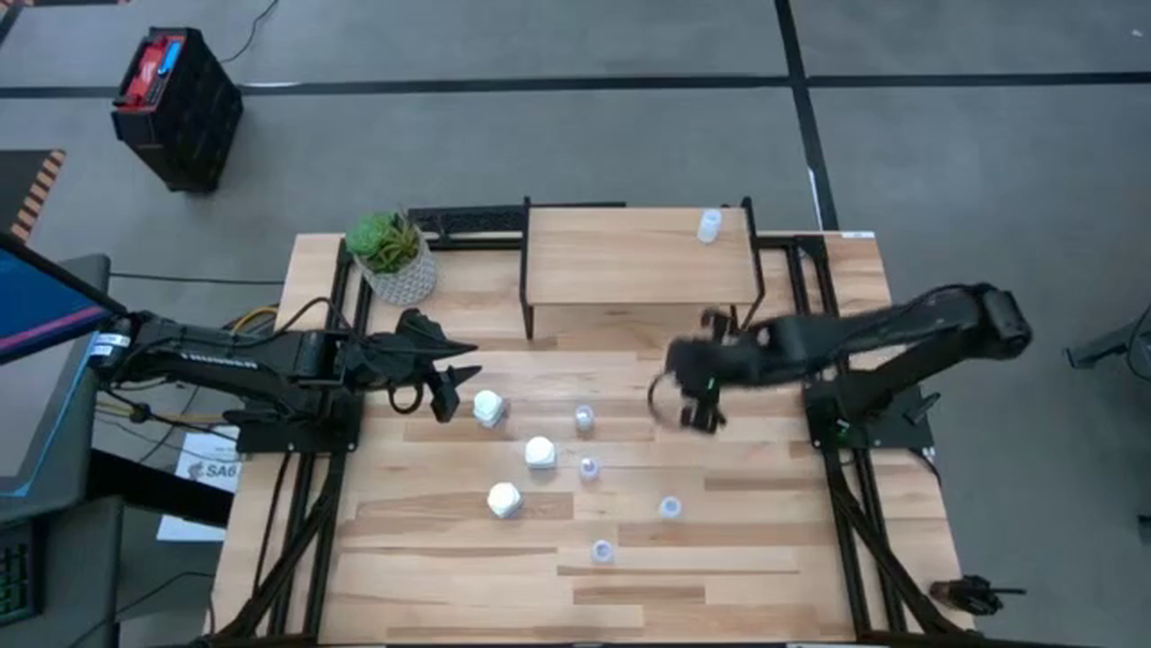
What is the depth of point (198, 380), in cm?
80.9
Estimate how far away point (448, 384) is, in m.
0.82
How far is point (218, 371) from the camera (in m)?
0.82
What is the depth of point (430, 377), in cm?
84.8
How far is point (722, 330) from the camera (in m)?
0.84
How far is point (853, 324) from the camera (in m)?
0.67
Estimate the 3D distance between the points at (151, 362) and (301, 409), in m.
0.21
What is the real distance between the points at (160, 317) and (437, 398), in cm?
35.9
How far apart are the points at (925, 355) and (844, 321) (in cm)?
20.3
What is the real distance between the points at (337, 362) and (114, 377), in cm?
29.0
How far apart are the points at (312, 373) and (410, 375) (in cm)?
13.6
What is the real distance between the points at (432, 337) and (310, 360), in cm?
15.8
